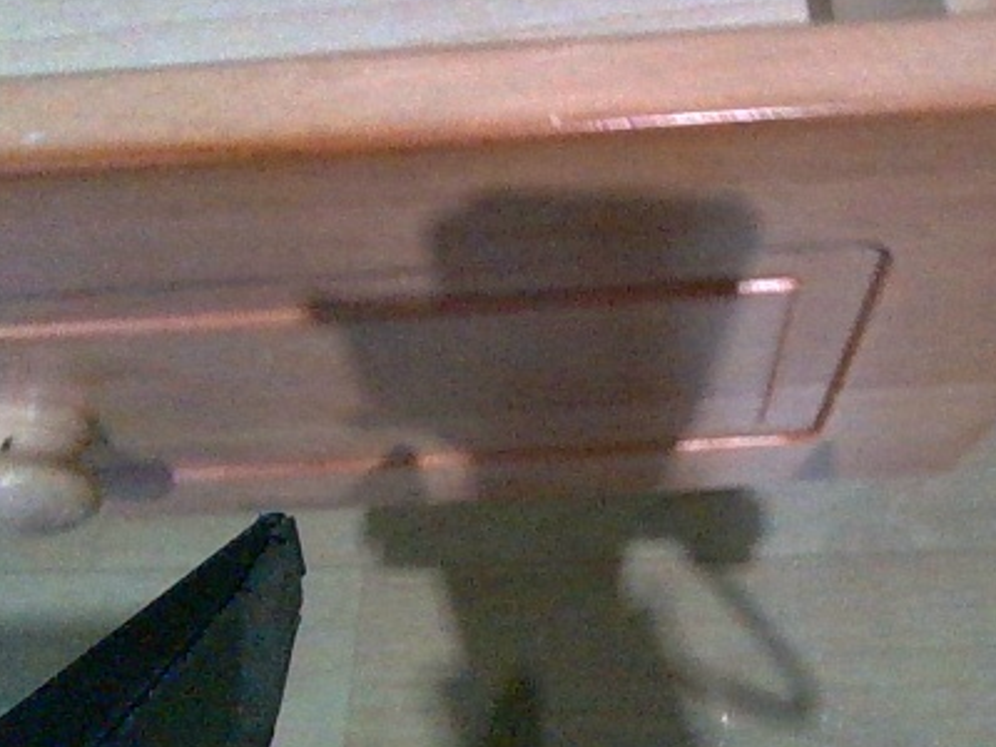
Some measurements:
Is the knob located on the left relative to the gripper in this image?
Yes.
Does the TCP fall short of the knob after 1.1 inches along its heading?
Yes.
